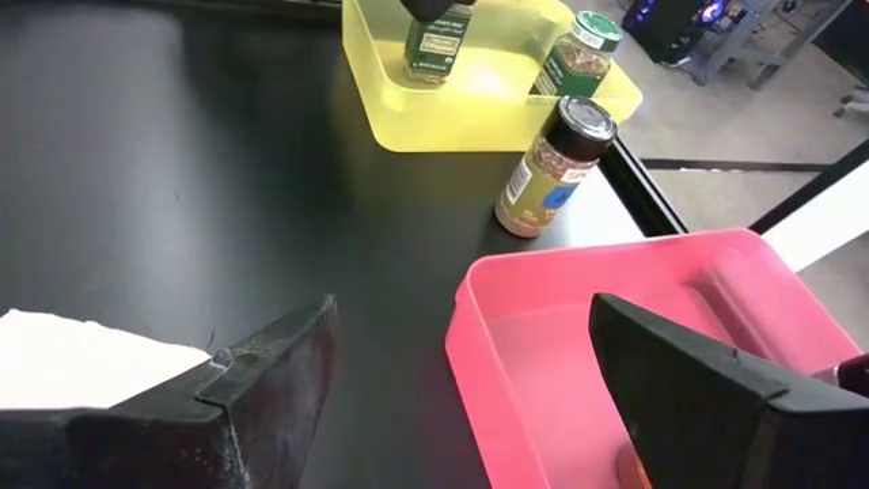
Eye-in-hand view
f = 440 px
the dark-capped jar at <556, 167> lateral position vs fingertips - Right: 7.2 centimetres.
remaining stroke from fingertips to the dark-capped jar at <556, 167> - 19.6 centimetres.
